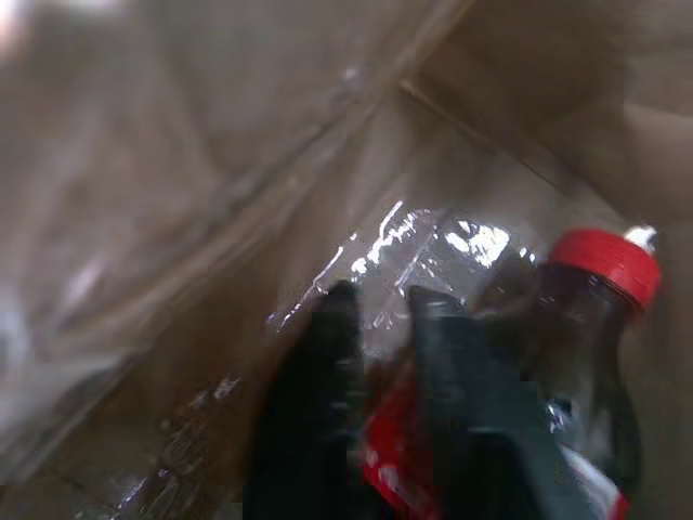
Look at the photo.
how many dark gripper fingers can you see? two
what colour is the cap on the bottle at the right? red
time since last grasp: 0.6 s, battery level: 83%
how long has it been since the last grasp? 0.6 s
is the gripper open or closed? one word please open
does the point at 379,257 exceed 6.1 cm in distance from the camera Yes
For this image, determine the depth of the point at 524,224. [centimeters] It's roughly 13.1 cm from the lens.
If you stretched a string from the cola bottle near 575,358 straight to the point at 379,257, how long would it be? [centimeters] Around 5.7 cm, point to point.
